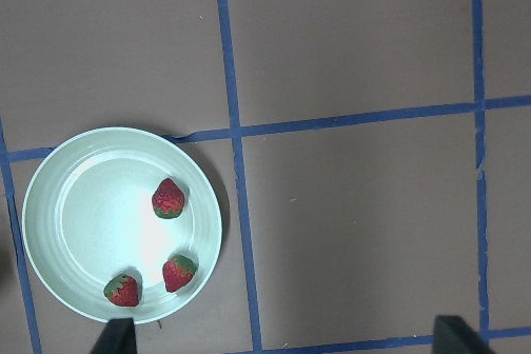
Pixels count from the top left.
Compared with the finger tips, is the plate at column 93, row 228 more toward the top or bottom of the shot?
Top.
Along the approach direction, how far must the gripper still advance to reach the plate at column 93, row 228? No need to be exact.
337 millimeters.
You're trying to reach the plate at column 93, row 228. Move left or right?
Left.
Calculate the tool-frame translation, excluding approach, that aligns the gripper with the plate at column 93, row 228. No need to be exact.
Left by 177 millimeters, then down by 53 millimeters.
